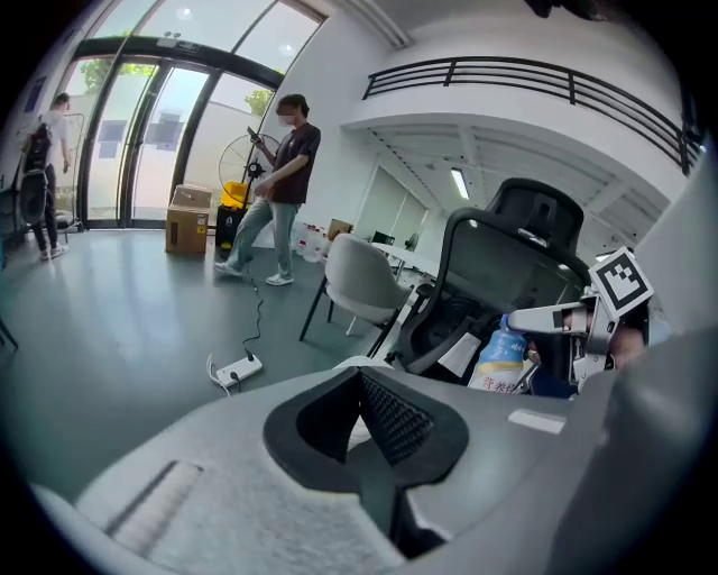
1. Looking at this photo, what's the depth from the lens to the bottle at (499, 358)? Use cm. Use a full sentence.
The bottle at (499, 358) appears at a camera distance of 17.4 cm.
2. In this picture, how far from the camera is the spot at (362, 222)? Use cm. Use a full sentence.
The camera is separated from the spot at (362, 222) by 394.3 cm.
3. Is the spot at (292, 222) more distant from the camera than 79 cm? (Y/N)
Y.
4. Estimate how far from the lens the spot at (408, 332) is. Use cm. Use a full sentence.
The camera is separated from the spot at (408, 332) by 69.6 cm.
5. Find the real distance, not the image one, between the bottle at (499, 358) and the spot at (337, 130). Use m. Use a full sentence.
Between the bottle at (499, 358) and the spot at (337, 130), the distance is 3.584 m.
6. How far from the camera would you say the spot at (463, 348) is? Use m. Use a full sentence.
Measured from the camera, the spot at (463, 348) is 0.515 m away.
